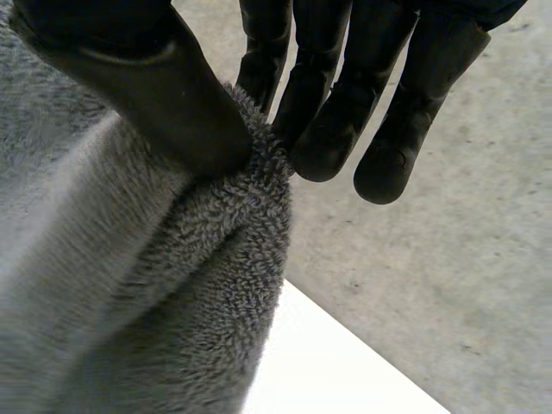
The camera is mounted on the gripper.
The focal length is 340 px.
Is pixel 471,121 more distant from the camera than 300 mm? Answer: Yep.
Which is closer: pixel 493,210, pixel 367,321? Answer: Pixel 493,210.
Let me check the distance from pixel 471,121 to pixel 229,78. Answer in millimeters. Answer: Approx. 468 mm.
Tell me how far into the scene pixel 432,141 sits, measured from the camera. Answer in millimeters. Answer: Approx. 571 mm.
